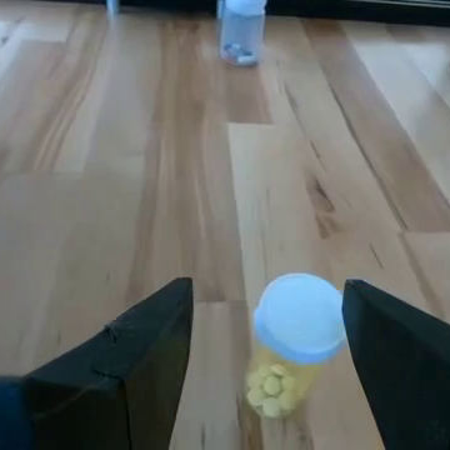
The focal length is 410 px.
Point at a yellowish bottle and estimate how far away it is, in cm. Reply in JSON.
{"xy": [299, 324], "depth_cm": 11.4}
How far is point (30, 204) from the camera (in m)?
0.22
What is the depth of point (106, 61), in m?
0.33
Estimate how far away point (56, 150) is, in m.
0.25
